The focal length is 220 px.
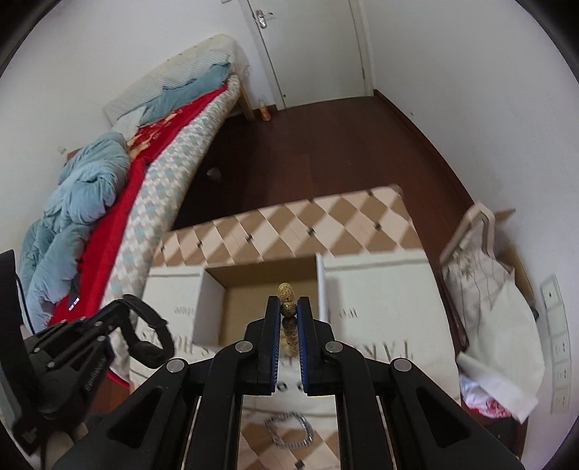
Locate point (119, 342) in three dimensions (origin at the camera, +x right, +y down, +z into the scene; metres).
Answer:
(-0.398, 0.227, 0.378)

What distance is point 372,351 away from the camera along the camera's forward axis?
265 millimetres

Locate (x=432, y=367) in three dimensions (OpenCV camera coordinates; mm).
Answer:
(197, 166, 225)

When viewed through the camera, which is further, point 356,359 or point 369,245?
point 369,245

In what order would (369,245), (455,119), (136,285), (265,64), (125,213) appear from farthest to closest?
(265,64)
(455,119)
(125,213)
(136,285)
(369,245)

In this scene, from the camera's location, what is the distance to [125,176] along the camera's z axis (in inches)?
26.61

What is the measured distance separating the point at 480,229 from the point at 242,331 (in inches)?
25.77

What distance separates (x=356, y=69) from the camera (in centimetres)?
145.5

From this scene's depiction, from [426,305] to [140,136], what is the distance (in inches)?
74.25

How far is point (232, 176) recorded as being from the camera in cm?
137.5

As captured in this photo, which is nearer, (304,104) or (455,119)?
(455,119)

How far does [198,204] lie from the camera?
1299 millimetres

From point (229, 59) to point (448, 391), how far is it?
216.6 cm

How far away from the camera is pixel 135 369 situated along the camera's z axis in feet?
1.055

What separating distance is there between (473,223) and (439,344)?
0.407 metres

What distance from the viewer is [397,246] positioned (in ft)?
1.120

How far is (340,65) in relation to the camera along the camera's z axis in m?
1.445
